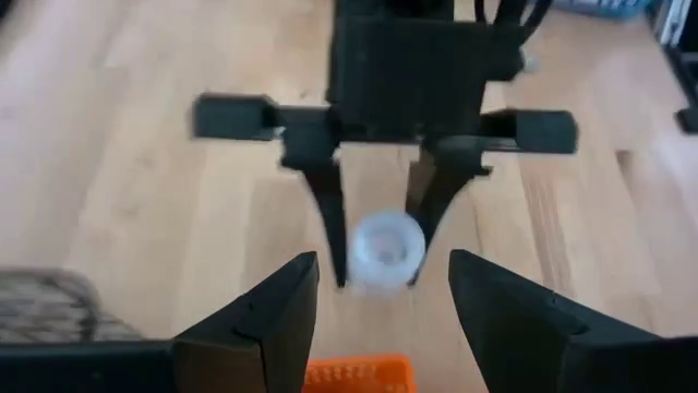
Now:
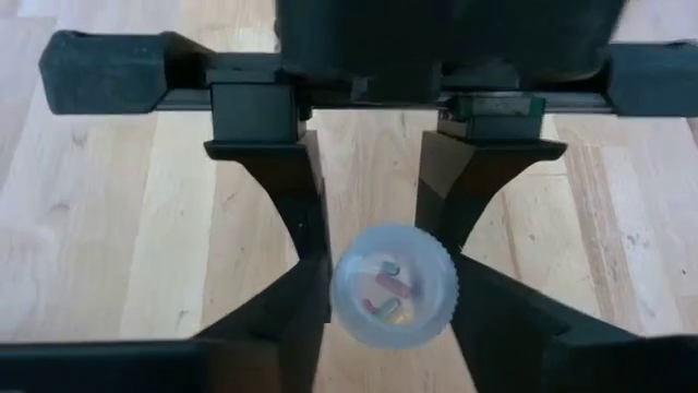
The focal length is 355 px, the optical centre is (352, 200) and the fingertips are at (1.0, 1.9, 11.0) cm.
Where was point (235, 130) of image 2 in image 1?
[298, 151]
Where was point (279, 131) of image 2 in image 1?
[323, 153]
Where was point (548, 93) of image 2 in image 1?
[486, 137]
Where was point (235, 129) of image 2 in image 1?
[298, 151]
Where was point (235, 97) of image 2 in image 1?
[299, 132]
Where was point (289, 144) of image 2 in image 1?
[328, 162]
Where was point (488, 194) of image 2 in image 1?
[446, 195]
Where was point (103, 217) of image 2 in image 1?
[162, 220]
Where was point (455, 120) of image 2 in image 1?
[427, 151]
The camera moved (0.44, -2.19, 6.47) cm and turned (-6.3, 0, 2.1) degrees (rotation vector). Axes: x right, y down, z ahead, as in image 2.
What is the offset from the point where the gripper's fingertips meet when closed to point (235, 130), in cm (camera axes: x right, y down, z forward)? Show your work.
Same point in image 1: (298, 151)
Lens distortion: small
With the camera's turn undone = (298, 151) rotated by (6.3, 0, -2.1) degrees = (294, 113)
Shift in x = 294 − 235 = 59 px
Pixels from centre = 294 − 352 = -58 px
Depth = (focal length × move right − pixels from centre × move ahead) ÷ shift = (355 × 0.44 − (-58) × 6.47) ÷ 59 = (156.2 − (-375.26)) ÷ 59 = 531.46 ÷ 59 = 9.0 cm
Right of the camera = (x − centre x) × depth ÷ focal length = (235 − 352) × 9.0 ÷ 355 = -3.0 cm
Down from the camera = (y − centre y) × depth ÷ focal length = (130 − 200) × 9.0 ÷ 355 = -1.8 cm
Offset = (right, down, depth) − fingertips = (-3.0, -1.8, 9.0) − (1.0, 1.9, 11.0) = (-4.0, -3.7, -2.0) cm
If I closed now, would that point be between the fingertips? no
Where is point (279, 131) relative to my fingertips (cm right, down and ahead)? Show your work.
Same point in image 1: (323, 153)
Lens distortion: small
With the camera's turn undone = (323, 153) rotated by (6.3, 0, -2.1) degrees = (320, 114)
Shift in x = 320 − 279 = 41 px
Pixels from centre = 320 − 352 = -32 px
Depth = (focal length × move right − pixels from centre × move ahead) ÷ shift = (355 × 0.44 − (-32) × 6.47) ÷ 41 = (156.2 − (-207.04)) ÷ 41 = 363.24 ÷ 41 = 8.9 cm
Right of the camera = (x − centre x) × depth ÷ focal length = (279 − 352) × 8.9 ÷ 355 = -1.8 cm
Down from the camera = (y − centre y) × depth ÷ focal length = (131 − 200) × 8.9 ÷ 355 = -1.7 cm
Offset = (right, down, depth) − fingertips = (-1.8, -1.7, 8.9) − (1.0, 1.9, 11.0) = (-2.8, -3.6, -2.1) cm
If I closed now, would that point be between the fingertips? no
